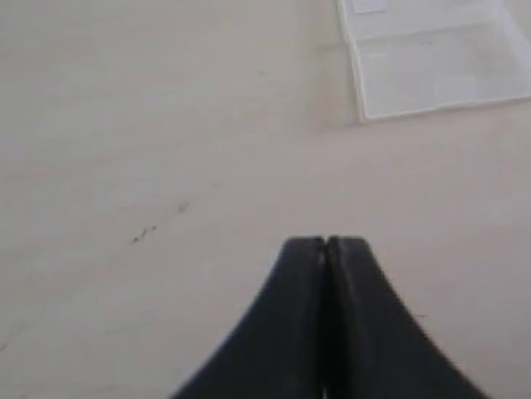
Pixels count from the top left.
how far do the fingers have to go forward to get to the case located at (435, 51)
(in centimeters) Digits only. 36.1
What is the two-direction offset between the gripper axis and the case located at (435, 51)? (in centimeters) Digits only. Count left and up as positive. [-7.4, -6.7]
